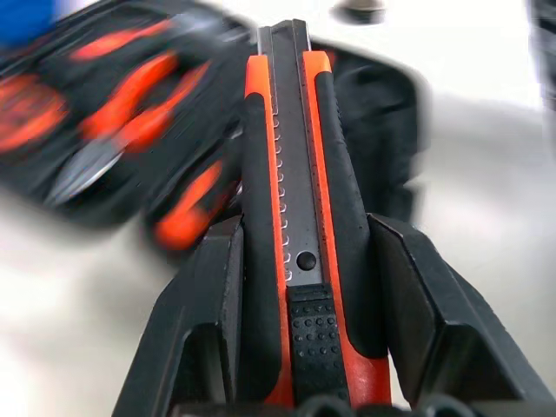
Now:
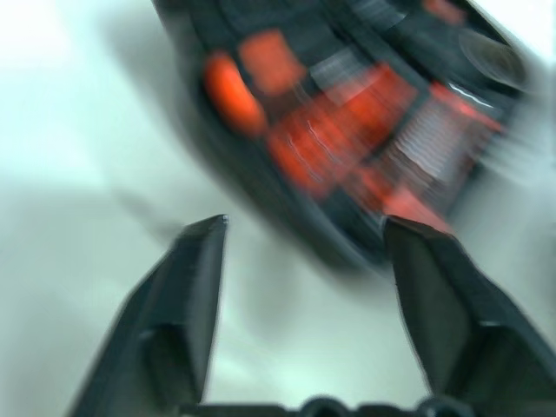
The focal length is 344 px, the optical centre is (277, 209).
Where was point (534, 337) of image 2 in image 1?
on the gripper
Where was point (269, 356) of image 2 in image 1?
out of view
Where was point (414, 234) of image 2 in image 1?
on the gripper
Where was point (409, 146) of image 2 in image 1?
hidden
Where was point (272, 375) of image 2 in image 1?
out of view
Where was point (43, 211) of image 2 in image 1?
out of view
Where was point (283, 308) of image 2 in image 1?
out of view
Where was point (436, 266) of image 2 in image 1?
on the gripper
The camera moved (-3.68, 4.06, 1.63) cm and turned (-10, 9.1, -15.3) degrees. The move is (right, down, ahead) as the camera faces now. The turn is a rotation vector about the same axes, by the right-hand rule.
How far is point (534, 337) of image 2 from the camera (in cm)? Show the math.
Same point in image 1: it moves with the camera, so can't triangulate
Estimated depth: about 6.3 cm
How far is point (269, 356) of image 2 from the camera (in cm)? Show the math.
Same point in image 1: out of view, so can't triangulate
Estimated depth: about 11.9 cm
